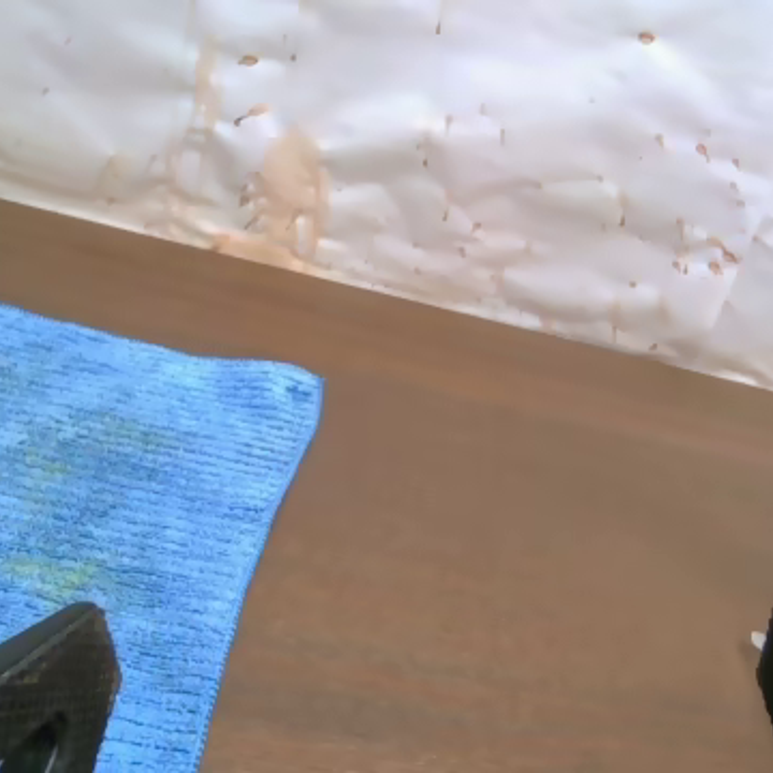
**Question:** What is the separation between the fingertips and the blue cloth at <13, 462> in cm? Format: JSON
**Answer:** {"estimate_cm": 30.7}

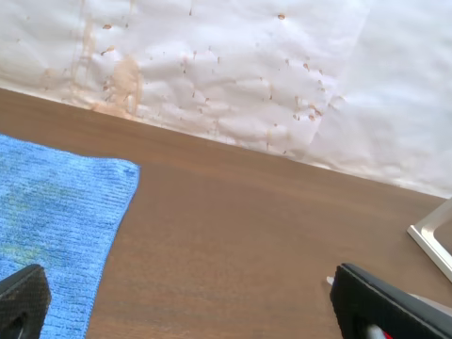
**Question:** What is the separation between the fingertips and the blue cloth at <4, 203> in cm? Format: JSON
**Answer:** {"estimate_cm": 30.6}

